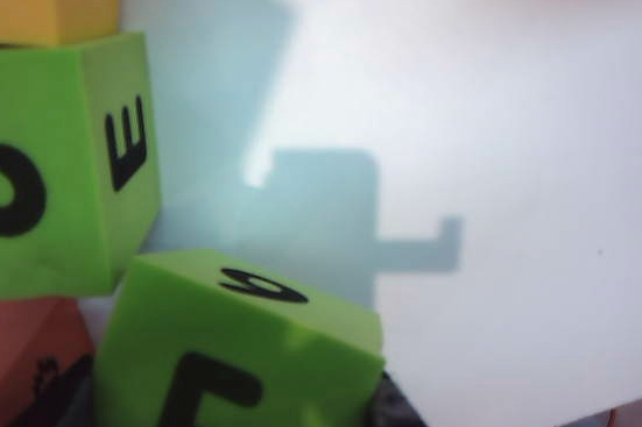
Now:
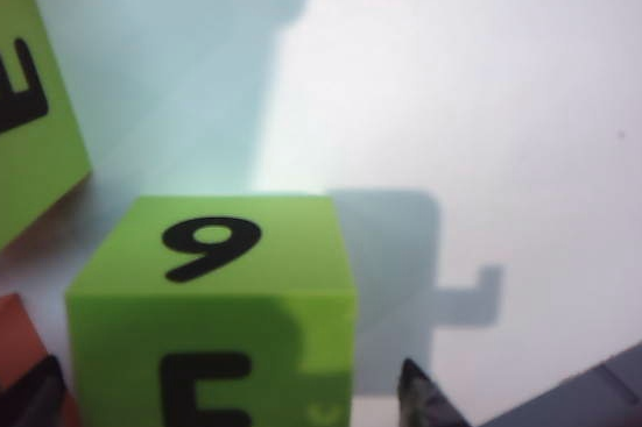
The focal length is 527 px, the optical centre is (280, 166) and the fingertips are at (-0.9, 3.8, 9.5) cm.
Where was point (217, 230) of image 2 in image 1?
[269, 285]
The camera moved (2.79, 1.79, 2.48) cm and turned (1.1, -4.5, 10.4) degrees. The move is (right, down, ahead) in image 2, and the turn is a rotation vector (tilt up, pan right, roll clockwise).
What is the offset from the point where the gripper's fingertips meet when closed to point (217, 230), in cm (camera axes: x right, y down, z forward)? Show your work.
In image 1: (269, 285)
Lens distortion: small
With the camera's turn undone = (269, 285) rotated by (-1.1, 4.5, -10.4) degrees = (333, 292)
Disparity in x = 333 - 217 = 116 px
Pixels from centre = 333 - 280 = 53 px
Depth = (focal length * move right - pixels from centre * move ahead) / disparity = (527 * 2.79 - 53 * 2.48) / 116 = (1470.33 - 131.44) / 116 = 1338.89 / 116 = 11.5 cm
Right of the camera = (x - centre x) * depth / focal length = (217 - 280) * 11.5 / 527 = -1.4 cm
Down from the camera = (y - centre y) * depth / focal length = (230 - 166) * 11.5 / 527 = 1.4 cm
Offset = (right, down, depth) - fingertips = (-1.4, 1.4, 11.5) - (-0.9, 3.8, 9.5) = (-0.5, -2.4, 2.0) cm
Would the fingertips close on that exact spot? no
